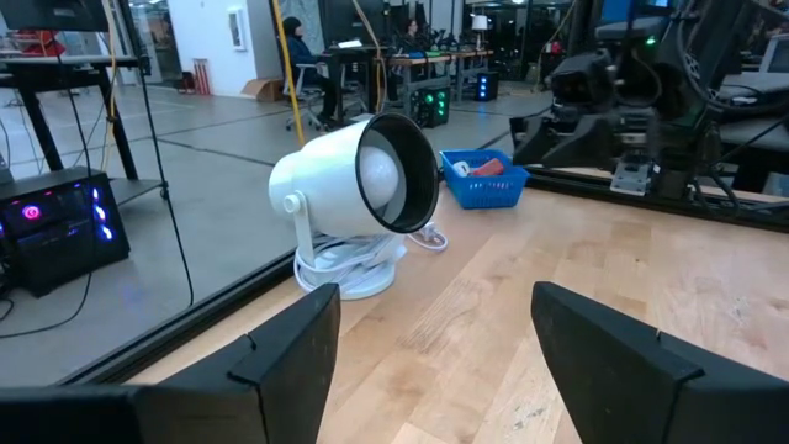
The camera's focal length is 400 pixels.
- how far ahead of the gripper tips is the lamp located at column 354, row 185 along its axis
Measure in centimetres. Digits only.
= 21.6
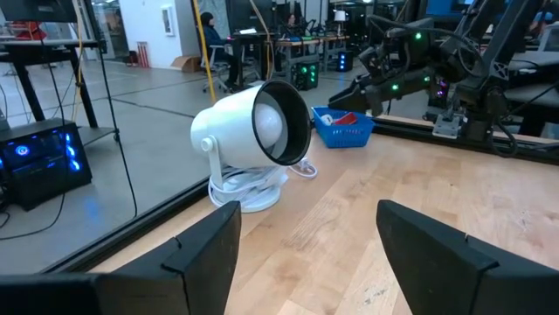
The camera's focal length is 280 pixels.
- how far ahead of the gripper tips is the lamp located at column 249, row 131 along its axis
Measure in centimetres. Digits only.
= 21.6
